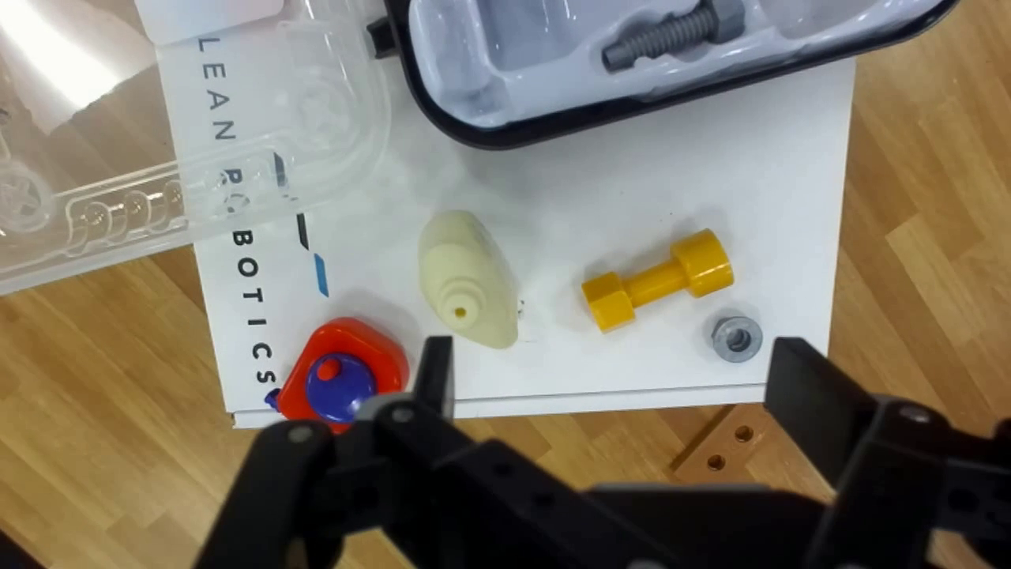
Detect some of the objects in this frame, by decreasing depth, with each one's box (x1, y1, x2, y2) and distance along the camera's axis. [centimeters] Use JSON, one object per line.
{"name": "brown block with holes", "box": [672, 405, 778, 484], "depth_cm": 43.5}
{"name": "clear plastic lid", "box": [0, 0, 390, 293], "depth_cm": 31.0}
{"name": "metal nut", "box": [712, 316, 763, 363], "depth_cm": 30.1}
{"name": "white cardboard box", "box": [160, 42, 854, 427], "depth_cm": 27.9}
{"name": "red and blue toy", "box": [265, 318, 408, 433], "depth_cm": 26.9}
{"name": "yellow plastic dumbbell", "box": [582, 229, 734, 332], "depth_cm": 26.6}
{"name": "grey bolt", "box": [603, 0, 746, 71], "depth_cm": 21.4}
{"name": "cream plastic bottle", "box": [419, 211, 518, 349], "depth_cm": 20.8}

